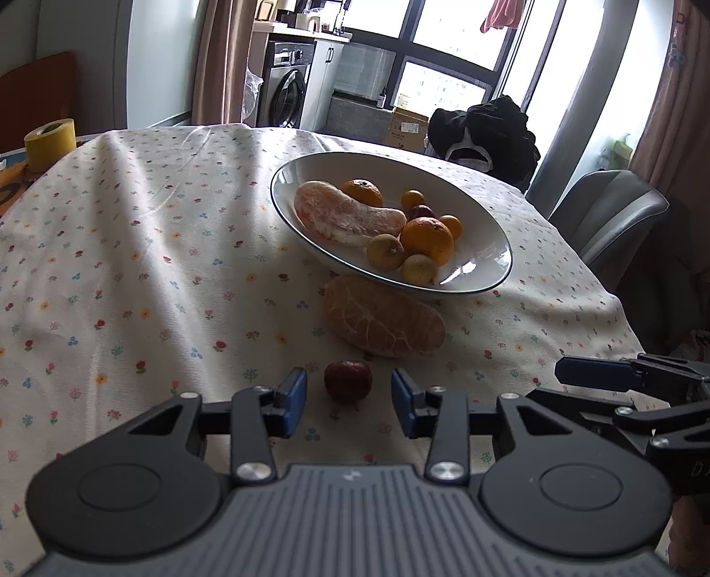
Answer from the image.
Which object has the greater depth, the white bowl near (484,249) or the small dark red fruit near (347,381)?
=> white bowl
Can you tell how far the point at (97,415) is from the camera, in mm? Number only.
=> 125
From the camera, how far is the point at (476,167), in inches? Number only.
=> 44.0
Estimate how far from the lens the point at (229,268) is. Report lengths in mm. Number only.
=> 220
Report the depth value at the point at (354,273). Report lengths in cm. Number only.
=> 19.8
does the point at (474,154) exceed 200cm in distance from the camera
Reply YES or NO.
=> NO
